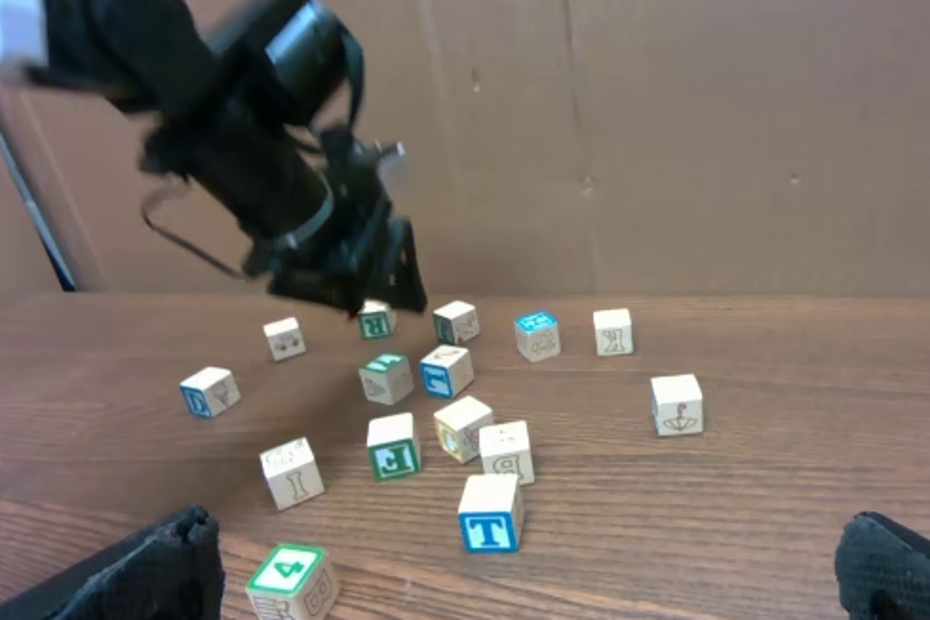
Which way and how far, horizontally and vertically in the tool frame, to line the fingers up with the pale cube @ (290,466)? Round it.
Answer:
left 17 centimetres; down 18 centimetres
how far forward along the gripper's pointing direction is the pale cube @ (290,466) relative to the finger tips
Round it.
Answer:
25 centimetres
